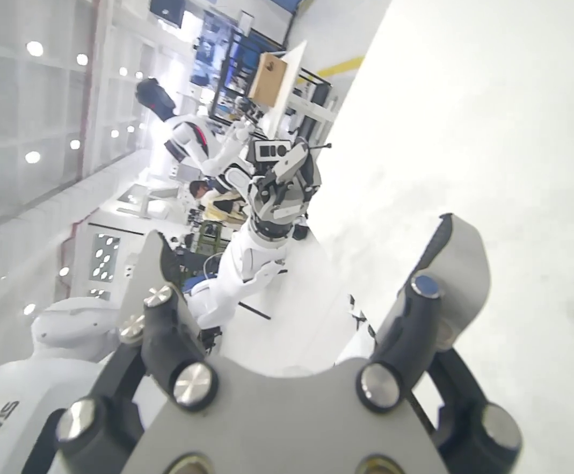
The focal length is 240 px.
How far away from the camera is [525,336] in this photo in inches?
7.78

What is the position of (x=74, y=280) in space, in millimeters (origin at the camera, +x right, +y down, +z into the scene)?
(-3609, 703, 4541)

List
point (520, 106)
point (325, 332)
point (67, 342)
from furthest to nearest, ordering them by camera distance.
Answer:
point (325, 332) > point (67, 342) > point (520, 106)

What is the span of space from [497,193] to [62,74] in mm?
5343

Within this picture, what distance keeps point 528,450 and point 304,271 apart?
2.12 metres

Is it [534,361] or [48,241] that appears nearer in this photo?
[534,361]

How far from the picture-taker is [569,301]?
0.575 feet

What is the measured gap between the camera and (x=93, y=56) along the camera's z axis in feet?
12.30

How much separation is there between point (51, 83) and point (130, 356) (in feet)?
17.00

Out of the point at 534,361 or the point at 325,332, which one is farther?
the point at 325,332

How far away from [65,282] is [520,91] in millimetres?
5933

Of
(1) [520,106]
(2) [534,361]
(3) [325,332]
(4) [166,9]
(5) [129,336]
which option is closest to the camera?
(5) [129,336]

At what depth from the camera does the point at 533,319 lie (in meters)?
0.20

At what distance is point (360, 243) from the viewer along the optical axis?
437 millimetres

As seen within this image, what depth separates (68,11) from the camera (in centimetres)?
326.1

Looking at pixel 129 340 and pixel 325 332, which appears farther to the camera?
pixel 325 332

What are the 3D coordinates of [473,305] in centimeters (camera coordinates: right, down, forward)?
(6.3, 2.3, 7.7)

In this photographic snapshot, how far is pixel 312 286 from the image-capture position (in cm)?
210.5

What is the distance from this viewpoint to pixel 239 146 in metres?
1.46

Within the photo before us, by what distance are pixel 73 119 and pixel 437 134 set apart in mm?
5444

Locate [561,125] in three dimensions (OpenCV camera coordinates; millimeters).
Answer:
(254, -103, 189)

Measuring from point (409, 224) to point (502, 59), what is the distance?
0.741 feet

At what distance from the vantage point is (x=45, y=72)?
3340 mm
